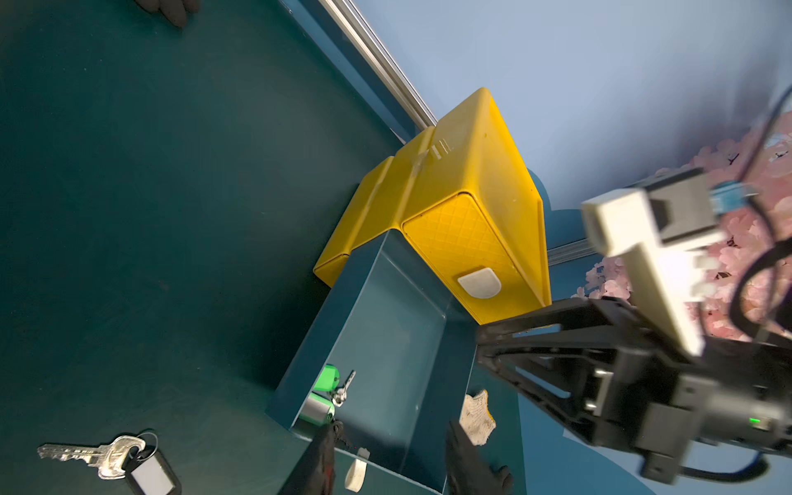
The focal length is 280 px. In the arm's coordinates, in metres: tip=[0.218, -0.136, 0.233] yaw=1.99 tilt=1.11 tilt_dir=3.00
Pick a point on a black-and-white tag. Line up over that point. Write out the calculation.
Black-and-white tag: pixel (153, 476)
Going straight down, the gripper lands at: (201, 399)
Offset right in the picture: about -0.022 m
Offset up in the picture: about -0.047 m
Picture right, in the arm's axes = (cos(yaw), sin(yaw)) = (cos(1.99), sin(1.99)) = (-0.407, 0.913)
Picture up, in the arm's axes = (-sin(yaw), cos(yaw)) = (-0.913, -0.407)
Move = offset right * picture right + offset up * picture up = -0.022 * (-0.407, 0.913) + (-0.047) * (-0.913, -0.407) = (0.052, -0.001) m
Goal = tip + move = (0.218, -0.136) + (0.052, -0.001) = (0.270, -0.137) m
Length of the move = sqrt(0.052^2 + (-0.001)^2) = 0.052 m
Already lined up (within 0.02 m)? 0.052 >= 0.02, so no
